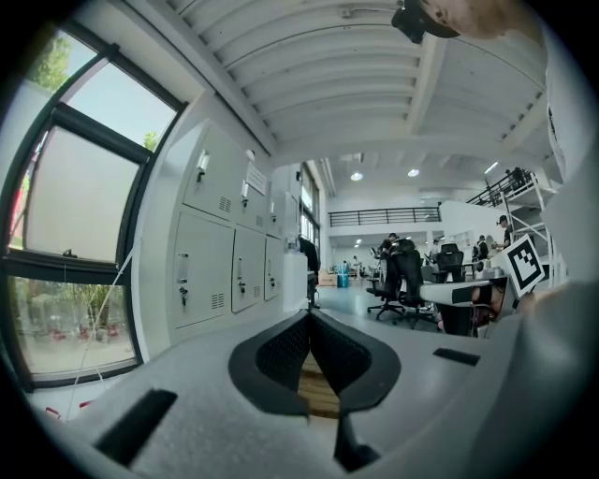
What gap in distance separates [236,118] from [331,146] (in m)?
1.20

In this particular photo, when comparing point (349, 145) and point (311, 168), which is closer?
point (349, 145)

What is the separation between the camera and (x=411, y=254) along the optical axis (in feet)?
4.89

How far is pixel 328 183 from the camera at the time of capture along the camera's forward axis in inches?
247.41

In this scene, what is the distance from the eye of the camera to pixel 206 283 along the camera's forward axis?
0.51 meters

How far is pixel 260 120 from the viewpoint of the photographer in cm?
141.5

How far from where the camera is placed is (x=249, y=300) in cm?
75.1

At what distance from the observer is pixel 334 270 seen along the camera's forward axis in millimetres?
5318

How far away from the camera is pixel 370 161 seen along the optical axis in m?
5.19

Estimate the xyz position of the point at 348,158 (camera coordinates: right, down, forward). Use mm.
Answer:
(1837, -3298, 5160)

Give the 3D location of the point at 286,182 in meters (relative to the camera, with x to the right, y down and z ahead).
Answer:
(-0.304, -1.042, 2.488)

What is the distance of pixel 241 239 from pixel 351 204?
7132 millimetres

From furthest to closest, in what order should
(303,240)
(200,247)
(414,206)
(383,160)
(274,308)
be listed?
1. (414,206)
2. (383,160)
3. (303,240)
4. (274,308)
5. (200,247)

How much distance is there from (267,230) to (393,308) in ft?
7.92

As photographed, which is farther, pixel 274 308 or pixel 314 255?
pixel 314 255

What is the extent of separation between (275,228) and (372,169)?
253.59 inches

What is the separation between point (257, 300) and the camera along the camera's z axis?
2.710 feet
